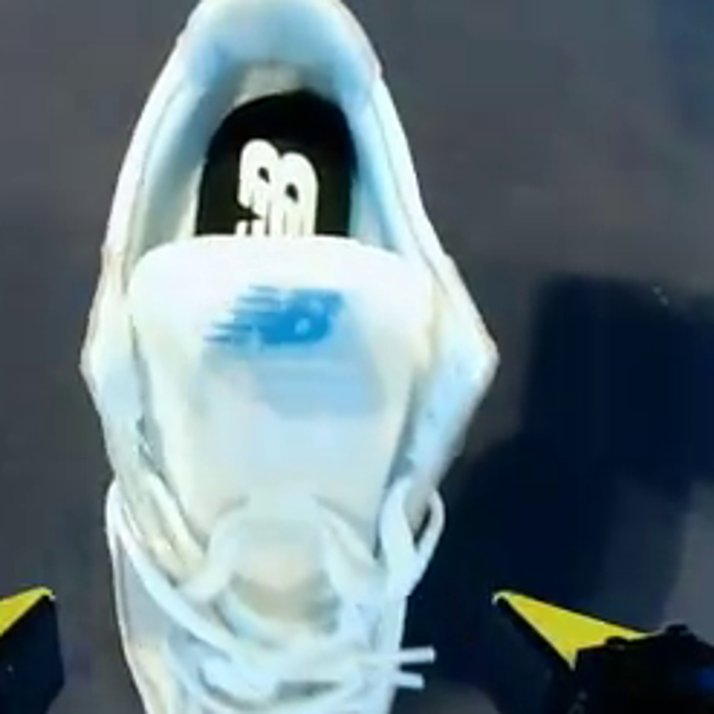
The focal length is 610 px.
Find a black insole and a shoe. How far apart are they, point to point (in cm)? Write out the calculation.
Black insole: at (273, 177), depth ≈ 20.4 cm
Shoe: at (278, 423), depth ≈ 14.2 cm
Difference in the image plane ≈ 8.1 cm
Depth difference = 20.4 - 14.2 = 6.2 cm
Distance = sqrt(difference in the image plane^2 + depth difference^2) = sqrt(8.1^2 + 6.2^2) = 10.2 cm
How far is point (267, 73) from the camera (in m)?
0.159
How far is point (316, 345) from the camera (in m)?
0.136
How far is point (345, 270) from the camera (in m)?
0.133
